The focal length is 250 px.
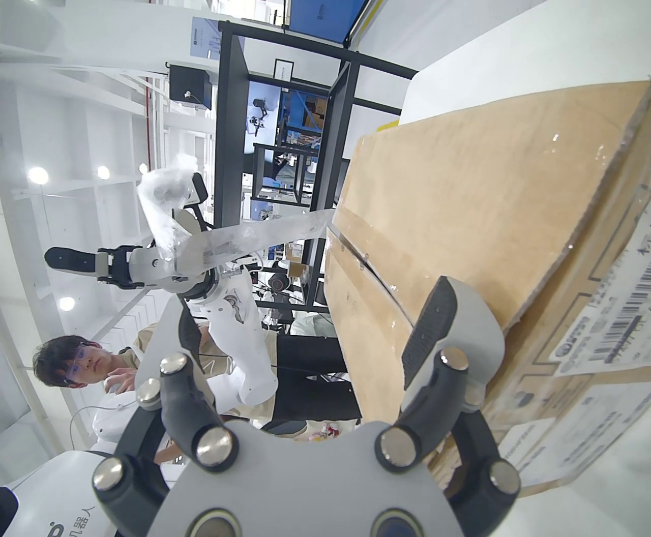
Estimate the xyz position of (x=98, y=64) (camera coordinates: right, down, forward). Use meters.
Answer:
(-2.718, -2.533, 2.681)

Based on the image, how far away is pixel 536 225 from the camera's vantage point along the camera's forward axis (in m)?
0.085

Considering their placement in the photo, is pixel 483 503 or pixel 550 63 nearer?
pixel 483 503

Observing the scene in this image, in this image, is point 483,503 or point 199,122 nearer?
point 483,503

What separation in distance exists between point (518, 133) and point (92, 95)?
4795 mm

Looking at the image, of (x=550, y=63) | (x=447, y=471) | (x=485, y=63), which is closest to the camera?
(x=447, y=471)

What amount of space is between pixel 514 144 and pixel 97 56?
4.574 m

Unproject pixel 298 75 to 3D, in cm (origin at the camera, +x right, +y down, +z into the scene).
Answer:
(-25.8, -240.6, 293.2)

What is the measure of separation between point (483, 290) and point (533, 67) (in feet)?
1.063

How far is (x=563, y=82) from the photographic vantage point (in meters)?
0.210

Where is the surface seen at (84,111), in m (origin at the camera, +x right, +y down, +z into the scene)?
(-3.085, -2.076, 2.930)

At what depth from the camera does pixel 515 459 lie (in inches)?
5.39

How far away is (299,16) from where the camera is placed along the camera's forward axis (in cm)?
259.3

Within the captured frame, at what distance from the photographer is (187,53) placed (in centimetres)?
278.1

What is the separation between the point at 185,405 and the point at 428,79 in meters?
0.618

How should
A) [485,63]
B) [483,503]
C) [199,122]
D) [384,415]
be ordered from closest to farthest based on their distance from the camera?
[483,503] < [384,415] < [485,63] < [199,122]

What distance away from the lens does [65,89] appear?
2.580 metres

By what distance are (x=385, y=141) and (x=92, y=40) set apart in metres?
4.510

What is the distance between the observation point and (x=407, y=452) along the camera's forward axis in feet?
0.182

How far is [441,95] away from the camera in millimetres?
414

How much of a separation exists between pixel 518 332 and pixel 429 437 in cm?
6.2

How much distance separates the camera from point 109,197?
3514 millimetres

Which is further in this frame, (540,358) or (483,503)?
(540,358)
